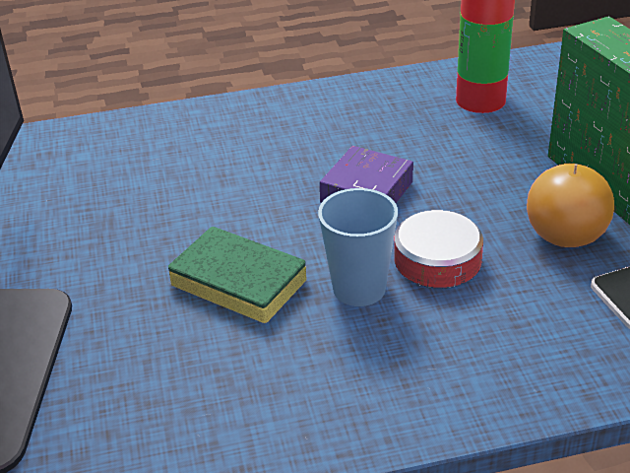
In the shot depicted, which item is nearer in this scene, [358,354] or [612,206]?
[358,354]

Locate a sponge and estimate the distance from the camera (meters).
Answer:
(238, 274), 0.951 meters

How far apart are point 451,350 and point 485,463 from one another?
117 millimetres

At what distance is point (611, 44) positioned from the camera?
0.998 meters

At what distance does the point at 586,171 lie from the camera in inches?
38.25

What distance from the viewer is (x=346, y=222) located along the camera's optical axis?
3.117ft

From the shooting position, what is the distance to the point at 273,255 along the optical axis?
970 millimetres

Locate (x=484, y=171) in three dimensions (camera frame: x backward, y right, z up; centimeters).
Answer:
(-110.9, 18.6, 7.1)

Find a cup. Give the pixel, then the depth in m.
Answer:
(361,252), 0.896 m

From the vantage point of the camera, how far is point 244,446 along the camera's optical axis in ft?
2.691

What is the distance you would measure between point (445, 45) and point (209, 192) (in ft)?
7.269

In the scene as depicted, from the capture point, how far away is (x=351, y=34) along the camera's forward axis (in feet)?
10.703

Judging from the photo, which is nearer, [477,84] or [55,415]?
[55,415]

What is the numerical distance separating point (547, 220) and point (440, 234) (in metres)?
0.103

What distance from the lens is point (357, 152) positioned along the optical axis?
109.9cm

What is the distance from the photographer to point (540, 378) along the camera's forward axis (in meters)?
0.866

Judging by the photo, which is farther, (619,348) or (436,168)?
(436,168)

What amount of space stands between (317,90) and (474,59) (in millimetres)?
207

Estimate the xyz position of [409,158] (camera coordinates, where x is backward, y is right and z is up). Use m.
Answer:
(-1.136, 0.107, 0.088)
